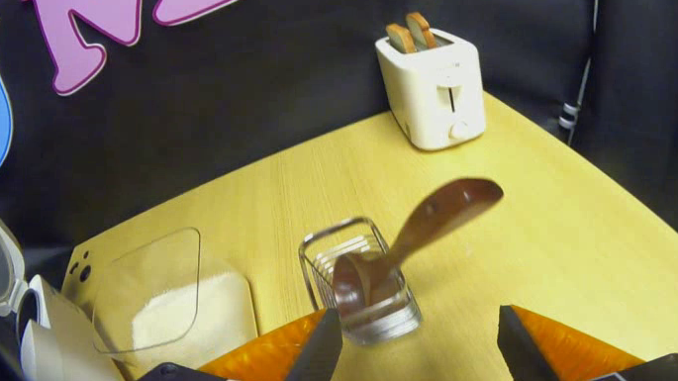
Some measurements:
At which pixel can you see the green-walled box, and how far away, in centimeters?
Green-walled box not found
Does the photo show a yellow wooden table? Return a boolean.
True
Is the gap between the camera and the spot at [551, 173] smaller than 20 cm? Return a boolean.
False
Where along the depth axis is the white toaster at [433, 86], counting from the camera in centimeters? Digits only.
38.2
